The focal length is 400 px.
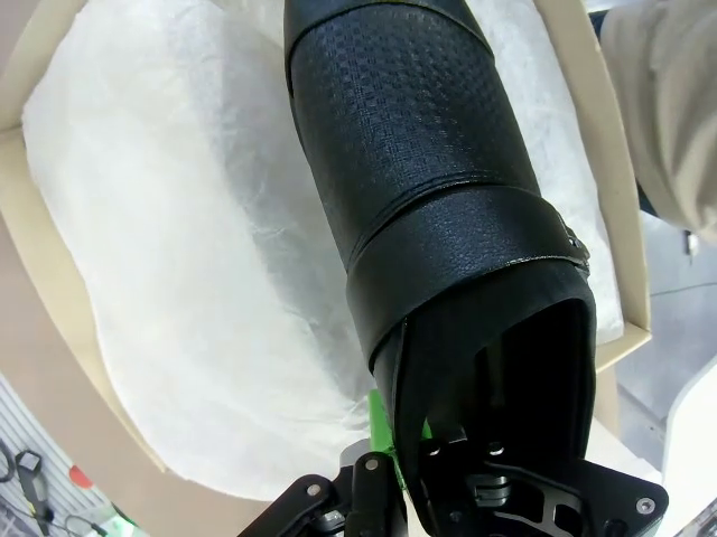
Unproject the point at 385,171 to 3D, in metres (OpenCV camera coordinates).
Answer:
(0.005, -0.031, 0.102)

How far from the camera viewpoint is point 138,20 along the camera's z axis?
15.3cm

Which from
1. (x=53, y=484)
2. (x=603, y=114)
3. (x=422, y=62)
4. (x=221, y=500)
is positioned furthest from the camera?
(x=53, y=484)

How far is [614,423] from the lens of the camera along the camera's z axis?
41.5 centimetres

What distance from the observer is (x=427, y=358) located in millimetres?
91

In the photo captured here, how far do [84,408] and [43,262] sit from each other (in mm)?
183

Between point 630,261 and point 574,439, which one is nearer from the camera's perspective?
point 574,439

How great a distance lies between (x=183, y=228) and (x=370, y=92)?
15.2 centimetres

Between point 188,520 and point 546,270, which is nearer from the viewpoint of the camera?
point 546,270

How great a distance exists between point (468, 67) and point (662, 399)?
227.4 centimetres

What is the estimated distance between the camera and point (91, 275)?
0.848ft

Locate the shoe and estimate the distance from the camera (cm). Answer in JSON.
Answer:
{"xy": [420, 168], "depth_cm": 9.9}

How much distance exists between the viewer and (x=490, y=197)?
0.312 feet

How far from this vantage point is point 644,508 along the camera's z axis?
6.6 centimetres

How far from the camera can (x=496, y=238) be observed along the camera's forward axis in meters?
0.091

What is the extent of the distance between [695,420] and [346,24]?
2.431ft

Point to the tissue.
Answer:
(192, 257)

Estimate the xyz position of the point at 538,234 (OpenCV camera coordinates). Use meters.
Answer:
(0.042, -0.014, 0.094)

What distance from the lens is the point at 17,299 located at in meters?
0.291
